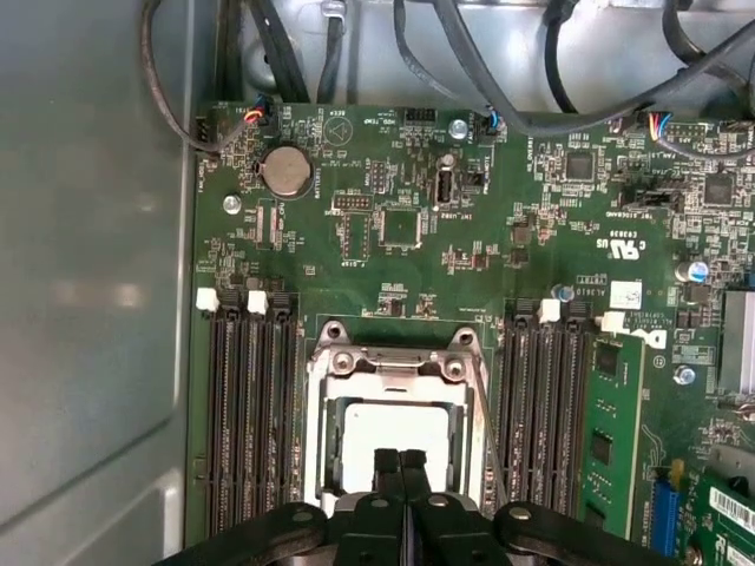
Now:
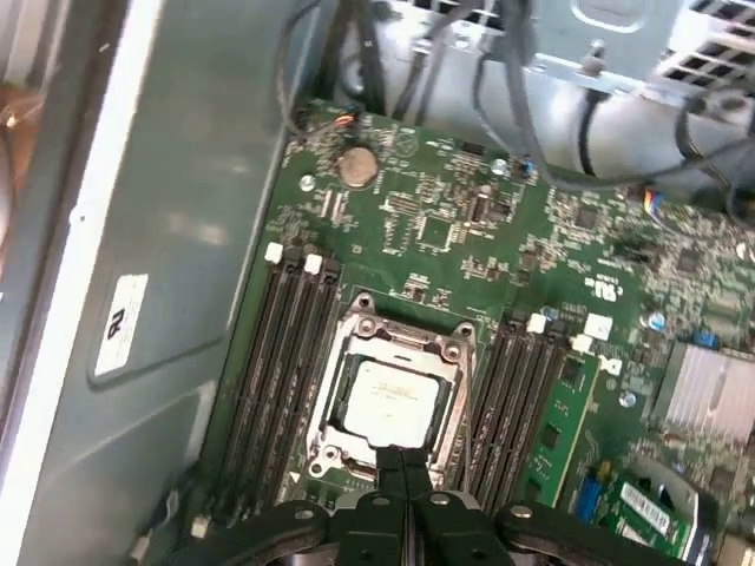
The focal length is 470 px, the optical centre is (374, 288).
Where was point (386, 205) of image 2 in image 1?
[332, 209]
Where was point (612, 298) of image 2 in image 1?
[635, 256]
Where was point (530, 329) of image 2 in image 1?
[543, 319]
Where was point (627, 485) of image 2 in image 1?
[715, 490]
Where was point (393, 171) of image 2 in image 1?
[331, 166]
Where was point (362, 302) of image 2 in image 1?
[332, 332]
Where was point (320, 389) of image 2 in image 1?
[306, 449]
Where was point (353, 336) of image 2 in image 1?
[329, 377]
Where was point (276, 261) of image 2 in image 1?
[212, 308]
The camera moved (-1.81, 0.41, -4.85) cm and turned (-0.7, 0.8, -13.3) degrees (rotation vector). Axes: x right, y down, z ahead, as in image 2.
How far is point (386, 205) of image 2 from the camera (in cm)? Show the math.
In image 1: (332, 209)
Lens distortion: small
With the camera's turn undone = (332, 209) rotated by (0.7, -0.8, 13.3) degrees = (345, 195)
Disparity in x = 345 - 386 = -41 px
Pixels from centre = 345 - 374 = -29 px
Depth = (focal length × move right - pixels from centre × move ahead) / disparity = (470 × (-1.81) - (-29) × (-4.85)) / (-41) = (-850.7 - 140.65) / (-41) = -991.35 / (-41) = 24.2 cm
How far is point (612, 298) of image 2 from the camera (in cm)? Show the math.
In image 1: (635, 256)
Lens distortion: small
With the camera's turn undone = (635, 256) rotated by (0.7, -0.8, 13.3) degrees = (628, 310)
Disparity in x = 628 - 612 = 16 px
Pixels from centre = 628 - 374 = 254 px
Depth = (focal length × move right - pixels from centre × move ahead) / disparity = (470 × (-1.81) - 254 × (-4.85)) / 16 = (-850.7 - (-1231.9)) / 16 = 381.2 / 16 = 23.8 cm
